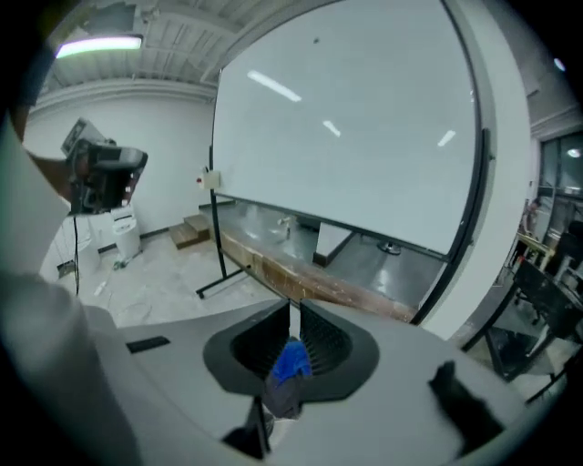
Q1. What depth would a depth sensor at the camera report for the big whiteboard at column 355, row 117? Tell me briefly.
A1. About 0.27 m from the camera.

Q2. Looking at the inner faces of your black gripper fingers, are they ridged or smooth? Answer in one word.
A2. Ridged

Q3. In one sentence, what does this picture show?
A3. It shows a wide-angle view past a black gripper over a light grey surface, towards a big whiteboard in a white-walled room.

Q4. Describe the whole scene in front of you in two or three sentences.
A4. A large, blank whiteboard on a dark-framed stand fills much of the view, in a bright room with white walls and a pale floor. In the foreground, black gripper fingers are by something blue and dark above a light grey surface. A black device with a cable is on the left, and a black chair is on the right.

